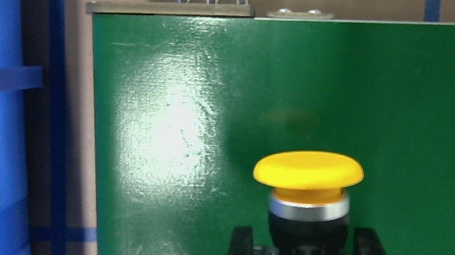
What is the distance between the camera and the yellow-capped button in inches?
Answer: 5.9 in
What size is the yellow-capped button along its longest edge in inches?
Answer: 1.6 in
